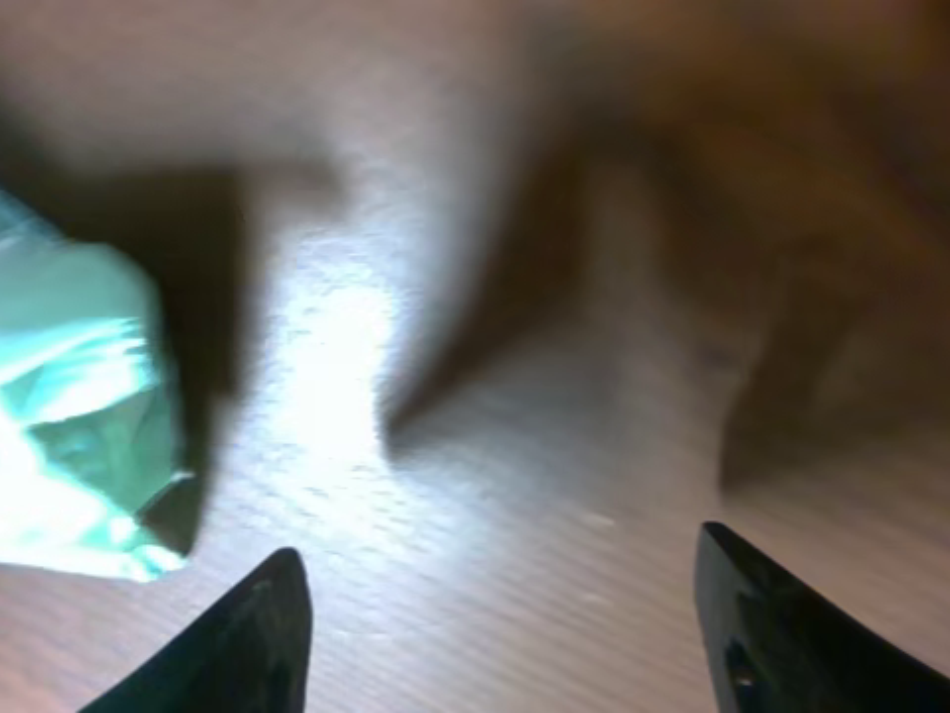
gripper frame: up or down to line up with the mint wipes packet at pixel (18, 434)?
up
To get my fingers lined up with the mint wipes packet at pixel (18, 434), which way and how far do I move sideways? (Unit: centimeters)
6.6 centimeters left
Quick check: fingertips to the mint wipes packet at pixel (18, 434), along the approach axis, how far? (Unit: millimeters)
6 millimeters
